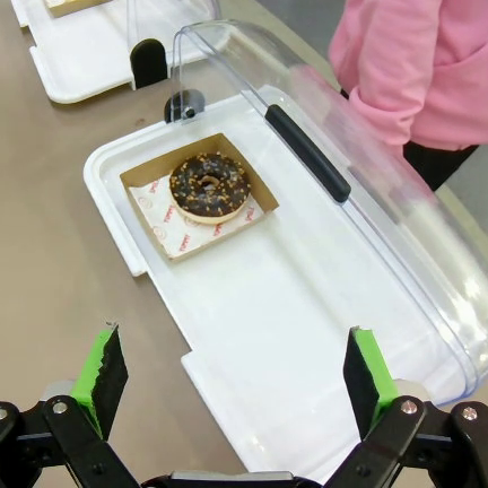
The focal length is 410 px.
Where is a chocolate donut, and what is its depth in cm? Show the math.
Position in the image: (209, 183)
Edge pixels: (176, 203), (244, 173)
Span in the image = √((244 − 176)² + (203 − 173)²) = 74 px
True span ≈ 8.9 cm
Depth = focal length × true span / span in the image = 410 × 8.9 / 74 = 49.3 cm
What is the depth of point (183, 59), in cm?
43.9
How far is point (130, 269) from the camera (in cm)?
44.8
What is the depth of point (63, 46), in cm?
63.4
